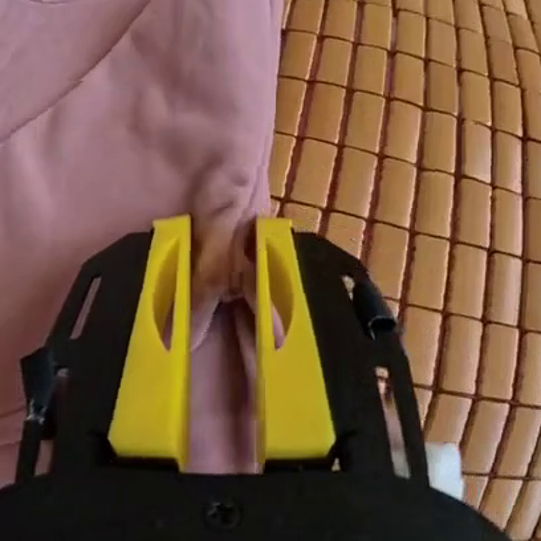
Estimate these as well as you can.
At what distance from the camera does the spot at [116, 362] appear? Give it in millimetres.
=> Depth: 72 millimetres.
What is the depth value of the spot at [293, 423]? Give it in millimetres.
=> Depth: 67 millimetres.
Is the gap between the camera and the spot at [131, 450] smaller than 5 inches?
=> Yep
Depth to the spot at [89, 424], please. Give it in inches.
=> Depth: 2.4 inches.
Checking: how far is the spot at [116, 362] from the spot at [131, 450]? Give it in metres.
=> Best guess: 0.019 metres.
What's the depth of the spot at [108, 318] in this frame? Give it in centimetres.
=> I'd say 8.0 centimetres.
